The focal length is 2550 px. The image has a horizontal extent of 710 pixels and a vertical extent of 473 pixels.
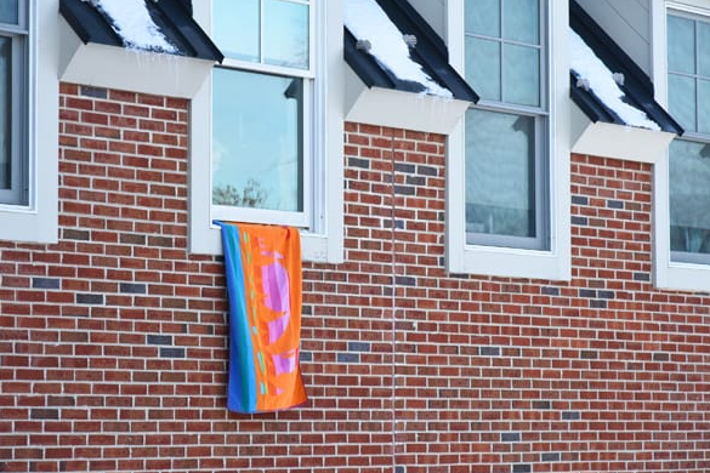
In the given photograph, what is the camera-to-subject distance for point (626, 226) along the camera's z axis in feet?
60.0

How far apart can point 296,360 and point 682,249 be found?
5.00 m

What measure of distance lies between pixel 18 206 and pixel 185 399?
1588 millimetres

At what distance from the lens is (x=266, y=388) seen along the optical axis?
48.0 feet

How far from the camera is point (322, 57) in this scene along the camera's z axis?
15672mm

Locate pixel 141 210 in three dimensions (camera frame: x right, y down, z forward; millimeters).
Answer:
(-1183, -145, 14125)

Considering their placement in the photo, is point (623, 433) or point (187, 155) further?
point (623, 433)

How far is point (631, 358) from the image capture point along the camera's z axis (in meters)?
18.1

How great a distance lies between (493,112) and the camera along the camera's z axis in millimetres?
17372

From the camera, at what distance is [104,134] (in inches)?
550

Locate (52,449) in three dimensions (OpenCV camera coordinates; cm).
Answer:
(-158, 111, 1332)

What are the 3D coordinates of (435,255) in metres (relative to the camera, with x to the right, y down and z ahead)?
(0.51, 0.12, 16.31)

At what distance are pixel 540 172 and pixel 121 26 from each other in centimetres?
449

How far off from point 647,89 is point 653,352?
2.00 meters

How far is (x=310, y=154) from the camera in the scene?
51.1ft

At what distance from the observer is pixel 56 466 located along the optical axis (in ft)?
43.7

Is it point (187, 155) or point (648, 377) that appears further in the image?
point (648, 377)

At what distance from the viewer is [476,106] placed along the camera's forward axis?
17.1m

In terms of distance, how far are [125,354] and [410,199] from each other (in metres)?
2.96

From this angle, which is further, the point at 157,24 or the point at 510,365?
the point at 510,365

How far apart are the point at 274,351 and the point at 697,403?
505 cm
